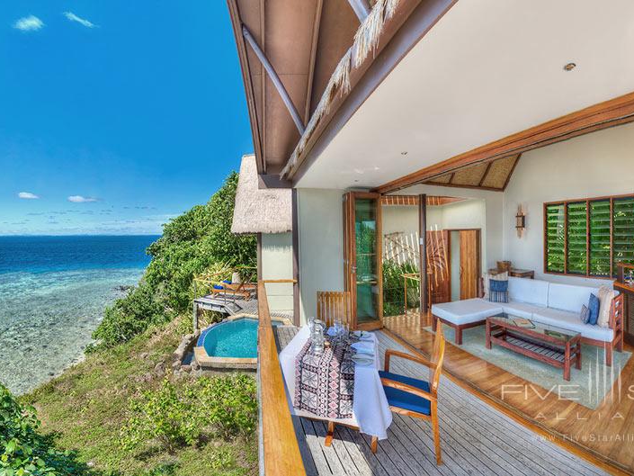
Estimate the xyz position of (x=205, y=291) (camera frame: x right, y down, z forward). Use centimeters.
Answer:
(-403, 192, 1090)

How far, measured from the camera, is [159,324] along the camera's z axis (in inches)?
493

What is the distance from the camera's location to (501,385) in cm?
372

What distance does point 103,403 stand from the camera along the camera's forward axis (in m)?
7.10

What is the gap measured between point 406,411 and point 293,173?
10.7ft

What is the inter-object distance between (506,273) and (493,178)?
220cm

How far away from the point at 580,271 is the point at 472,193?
2.44 m

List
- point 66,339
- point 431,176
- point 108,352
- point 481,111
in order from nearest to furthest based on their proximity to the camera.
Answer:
point 481,111, point 431,176, point 108,352, point 66,339

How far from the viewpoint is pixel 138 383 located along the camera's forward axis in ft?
24.9

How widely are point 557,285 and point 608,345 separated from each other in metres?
1.39

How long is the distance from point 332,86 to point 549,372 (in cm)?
431

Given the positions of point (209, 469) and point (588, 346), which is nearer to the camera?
point (209, 469)

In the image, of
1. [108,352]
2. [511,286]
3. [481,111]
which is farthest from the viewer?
[108,352]

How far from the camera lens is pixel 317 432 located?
2.86m

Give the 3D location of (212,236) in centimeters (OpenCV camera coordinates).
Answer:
(-436, -8, 1259)

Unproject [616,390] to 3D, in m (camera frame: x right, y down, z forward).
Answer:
(3.23, 1.65, 3.65)

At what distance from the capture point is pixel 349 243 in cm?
557

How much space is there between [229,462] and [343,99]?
13.7ft

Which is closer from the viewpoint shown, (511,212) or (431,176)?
(431,176)

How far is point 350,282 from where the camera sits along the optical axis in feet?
18.4

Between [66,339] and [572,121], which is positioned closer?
[572,121]

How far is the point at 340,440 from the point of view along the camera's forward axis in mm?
2763

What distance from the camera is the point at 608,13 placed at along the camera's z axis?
1344mm
